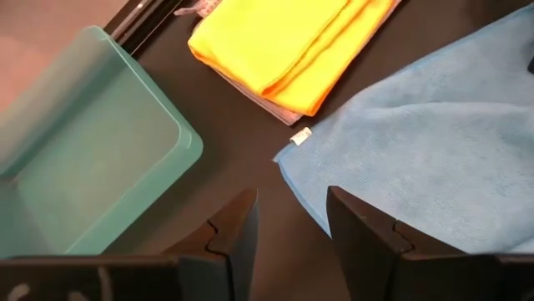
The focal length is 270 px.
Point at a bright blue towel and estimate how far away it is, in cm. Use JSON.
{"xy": [423, 146], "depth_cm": 26.0}
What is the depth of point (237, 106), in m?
0.31
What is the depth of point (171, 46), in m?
0.35
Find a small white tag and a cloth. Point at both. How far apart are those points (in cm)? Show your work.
Small white tag: pixel (301, 136), depth ≈ 28.6 cm
Cloth: pixel (282, 45), depth ≈ 28.5 cm
Offset in the image plane ≈ 9.8 cm
Depth offset = 28.6 − 28.5 = 0.1 cm
Distance = √(offset in the image plane² + depth offset²) = √(9.8² + 0.1²) = 9.8 cm
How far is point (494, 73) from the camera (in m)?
0.26
